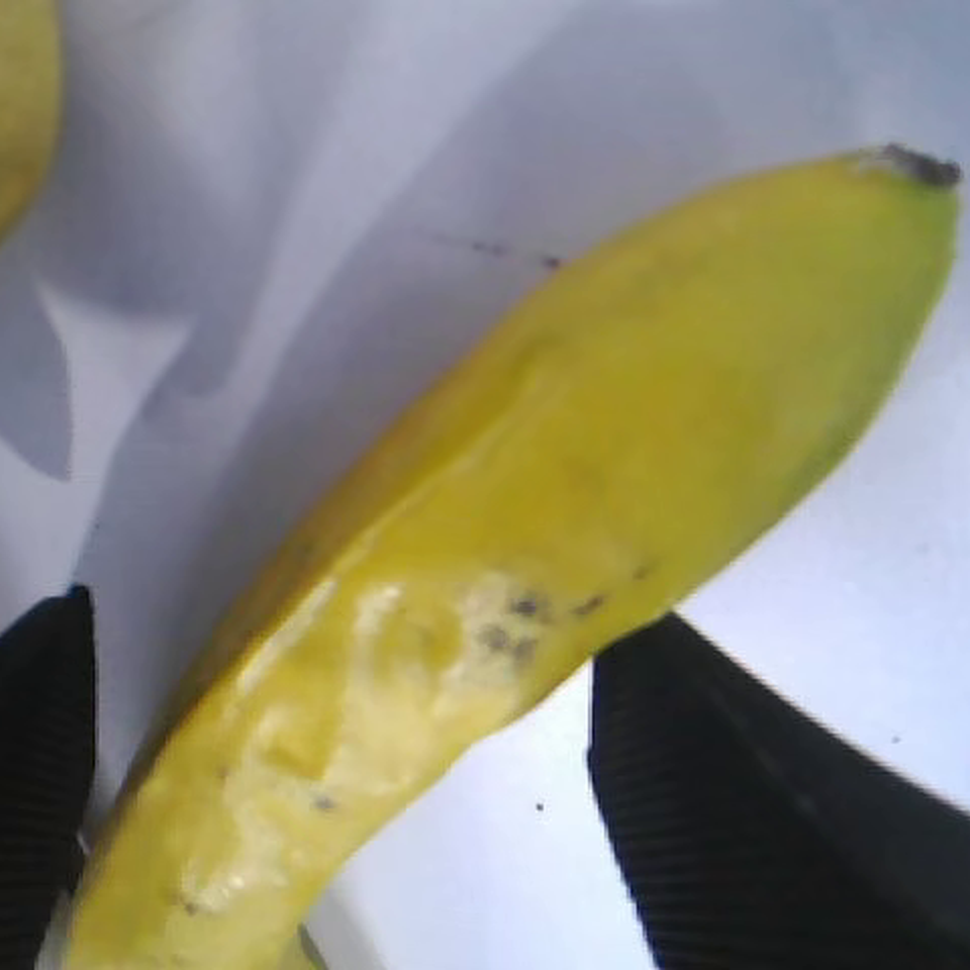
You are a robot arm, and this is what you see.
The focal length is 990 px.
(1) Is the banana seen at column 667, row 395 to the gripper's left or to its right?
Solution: right
